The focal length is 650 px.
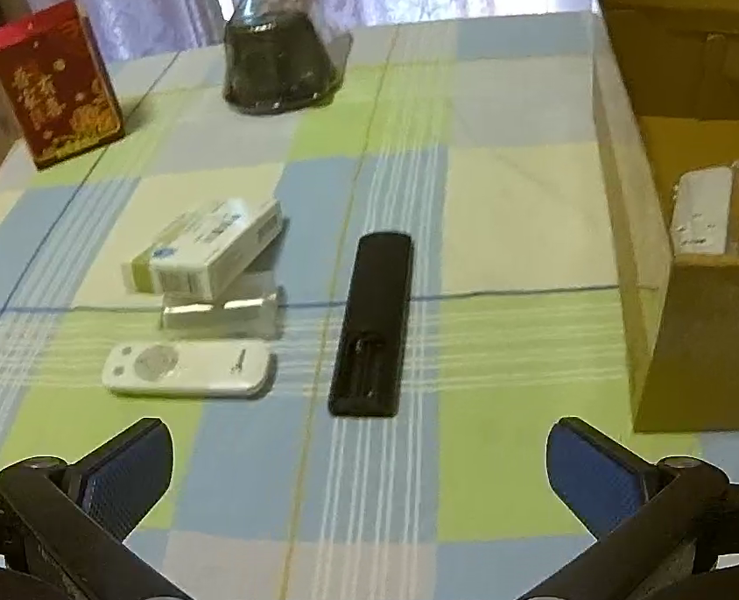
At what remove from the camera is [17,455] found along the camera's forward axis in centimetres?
38.3

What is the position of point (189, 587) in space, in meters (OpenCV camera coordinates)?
(-0.093, 0.151, 0.311)

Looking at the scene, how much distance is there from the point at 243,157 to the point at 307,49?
132 mm

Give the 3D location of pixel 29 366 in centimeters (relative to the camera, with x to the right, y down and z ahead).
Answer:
(-25.3, 5.2, 44.1)

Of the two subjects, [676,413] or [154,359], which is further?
[154,359]

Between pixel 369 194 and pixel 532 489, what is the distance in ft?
0.92

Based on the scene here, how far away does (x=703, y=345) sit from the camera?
27.7 centimetres

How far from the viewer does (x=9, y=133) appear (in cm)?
139.8

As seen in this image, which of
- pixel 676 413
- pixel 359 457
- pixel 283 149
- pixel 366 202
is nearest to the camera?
pixel 676 413

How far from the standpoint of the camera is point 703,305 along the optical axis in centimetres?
25.9

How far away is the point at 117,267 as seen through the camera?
0.51 meters

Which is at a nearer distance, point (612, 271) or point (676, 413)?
point (676, 413)

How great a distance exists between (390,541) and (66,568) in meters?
0.27

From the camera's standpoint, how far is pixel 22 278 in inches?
20.30

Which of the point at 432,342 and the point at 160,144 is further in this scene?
the point at 160,144

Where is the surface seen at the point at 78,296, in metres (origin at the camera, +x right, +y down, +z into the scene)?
(-0.232, -0.001, 0.488)

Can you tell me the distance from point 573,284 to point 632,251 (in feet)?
0.24

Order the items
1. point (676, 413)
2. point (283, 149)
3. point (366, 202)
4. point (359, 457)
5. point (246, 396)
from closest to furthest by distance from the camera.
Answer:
point (676, 413), point (359, 457), point (246, 396), point (366, 202), point (283, 149)

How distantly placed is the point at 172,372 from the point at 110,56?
1.51 metres

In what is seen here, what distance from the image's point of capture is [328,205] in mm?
518

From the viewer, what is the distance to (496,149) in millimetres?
537

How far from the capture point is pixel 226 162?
23.02 inches

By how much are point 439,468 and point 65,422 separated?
247mm
